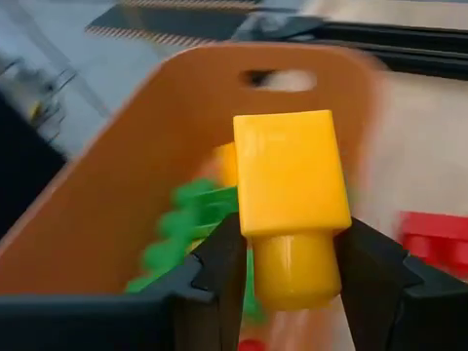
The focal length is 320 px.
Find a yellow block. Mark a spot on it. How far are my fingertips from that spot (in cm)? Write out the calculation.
Where the fingertips would meet: at (286, 233), depth ≈ 11.0 cm
Yellow block: at (294, 209), depth ≈ 8.9 cm
Forward = object depth − fingertip depth = 8.9 − 11.0 = -2.1 cm
Right of the fingertips ≈ 0.1 cm
Down from the fingertips ≈ -1.1 cm
Total distance = √(forward² + right² + down²) = √((-2.1)² + 0.1² + (-1.1)²) = 2.4 cm
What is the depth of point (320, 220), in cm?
8.8
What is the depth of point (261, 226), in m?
0.088
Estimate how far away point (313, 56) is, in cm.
24.9
